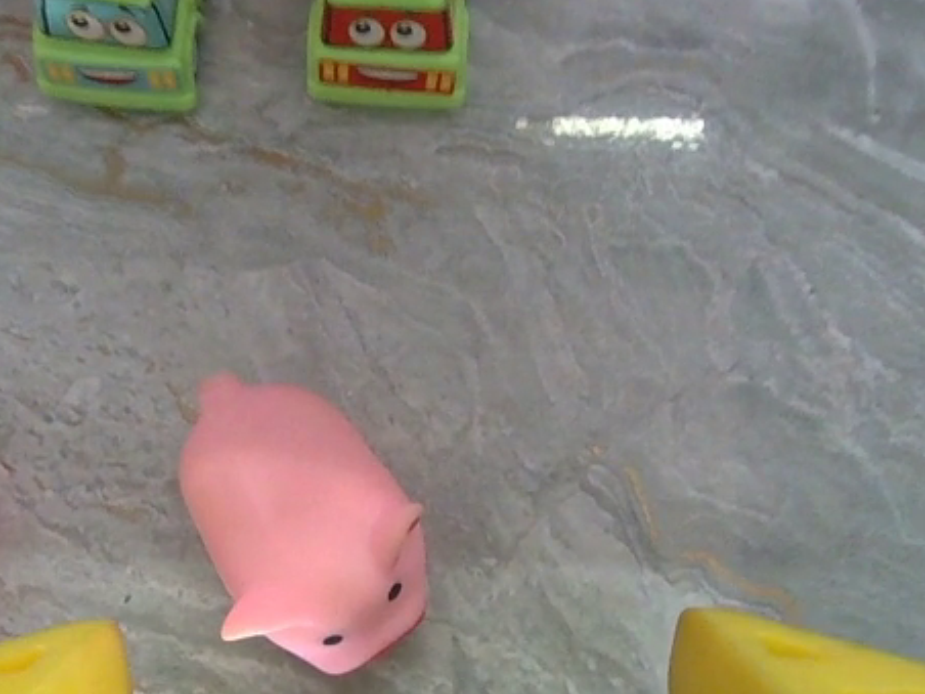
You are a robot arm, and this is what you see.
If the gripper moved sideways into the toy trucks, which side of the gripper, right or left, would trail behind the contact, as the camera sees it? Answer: Right
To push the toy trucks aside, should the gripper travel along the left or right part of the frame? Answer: Left
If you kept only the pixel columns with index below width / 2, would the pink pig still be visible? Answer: Yes
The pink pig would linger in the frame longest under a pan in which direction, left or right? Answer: Left
